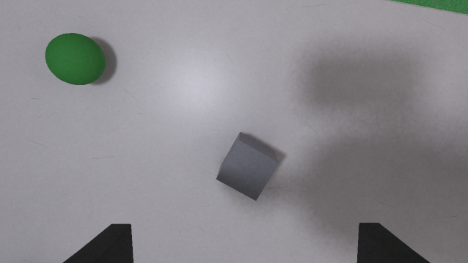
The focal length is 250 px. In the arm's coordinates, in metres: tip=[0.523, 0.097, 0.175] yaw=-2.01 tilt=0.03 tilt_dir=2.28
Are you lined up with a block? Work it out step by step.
Block: pixel (248, 166)
Spot straight below the gripper: (246, 168)
Offset right in the picture ≈ 0.001 m
Offset up in the picture ≈ 0.002 m
Picture right, in the arm's axes = (cos(yaw), sin(yaw)) = (cos(-2.01), sin(-2.01)) = (-0.425, -0.905)
Picture up, in the arm's axes = (-sin(yaw), cos(yaw)) = (0.905, -0.425)
Move = offset right · picture right + offset up · picture up = 0.001 · (-0.425, -0.905) + 0.002 · (0.905, -0.425) = (0.001, -0.002) m
New position = tip + move = (0.523, 0.097) + (0.001, -0.002) = (0.524, 0.095) m
Length of the move = √(0.001² + (-0.002)²) = 0.002 m
Lined up (within 0.02 m)? 0.002 < 0.02, so yes
